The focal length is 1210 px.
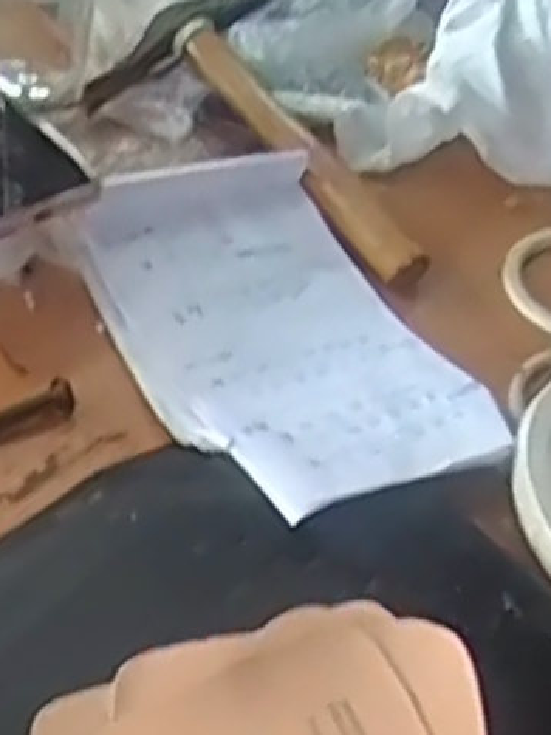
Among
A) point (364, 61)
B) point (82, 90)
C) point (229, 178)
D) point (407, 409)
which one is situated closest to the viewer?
point (407, 409)

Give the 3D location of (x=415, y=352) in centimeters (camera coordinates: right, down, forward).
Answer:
(6.8, -0.7, 60.3)

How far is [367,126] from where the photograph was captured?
28.59 inches

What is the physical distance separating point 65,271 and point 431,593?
253 mm

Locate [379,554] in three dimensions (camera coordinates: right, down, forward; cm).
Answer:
(4.2, 7.6, 48.9)

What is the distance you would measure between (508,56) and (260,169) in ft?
0.518

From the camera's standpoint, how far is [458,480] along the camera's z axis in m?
0.536

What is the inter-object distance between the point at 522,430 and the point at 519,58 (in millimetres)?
256

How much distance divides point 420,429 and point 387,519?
0.066m

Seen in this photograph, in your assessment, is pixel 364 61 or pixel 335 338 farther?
pixel 364 61

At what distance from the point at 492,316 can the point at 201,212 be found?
0.162m

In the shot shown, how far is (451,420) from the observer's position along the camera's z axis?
55.9 centimetres

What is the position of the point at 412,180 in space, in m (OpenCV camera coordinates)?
(0.080, -0.109, 0.724)

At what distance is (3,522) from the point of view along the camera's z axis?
502 millimetres

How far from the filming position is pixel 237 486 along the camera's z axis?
0.506 m

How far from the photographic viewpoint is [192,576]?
46.8cm

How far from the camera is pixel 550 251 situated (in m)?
0.695

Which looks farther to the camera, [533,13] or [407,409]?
[533,13]

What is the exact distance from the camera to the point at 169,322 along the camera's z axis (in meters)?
0.587

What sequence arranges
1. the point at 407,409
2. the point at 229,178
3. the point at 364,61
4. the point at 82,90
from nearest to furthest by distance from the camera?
the point at 407,409
the point at 229,178
the point at 82,90
the point at 364,61

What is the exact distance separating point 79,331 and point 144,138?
168 millimetres

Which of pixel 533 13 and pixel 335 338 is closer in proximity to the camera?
pixel 335 338

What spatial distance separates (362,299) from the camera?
63.4 cm
